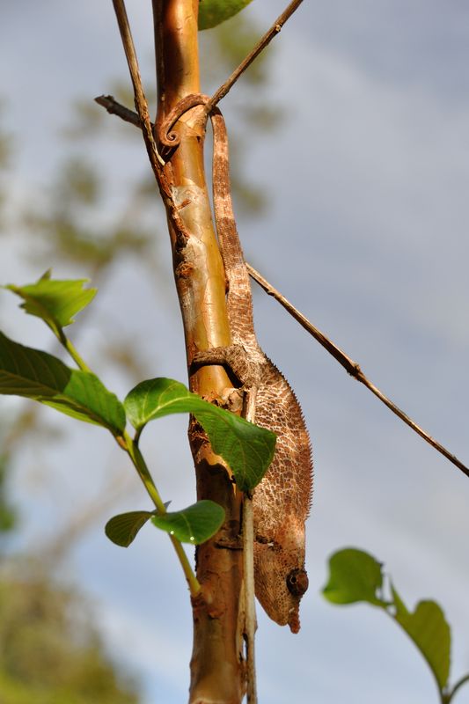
* **the green leaf at [212, 420] camera range:** 519 mm
* **the spot at [173, 84] vs the yellow-green stem at [160, 508] depth delta:** 169 mm
* **lens-to-spot at [230, 3] distance:** 774 mm
* **the spot at [181, 400] depth estimate:** 497 mm
* **the spot at [131, 411] camera range:** 498 mm
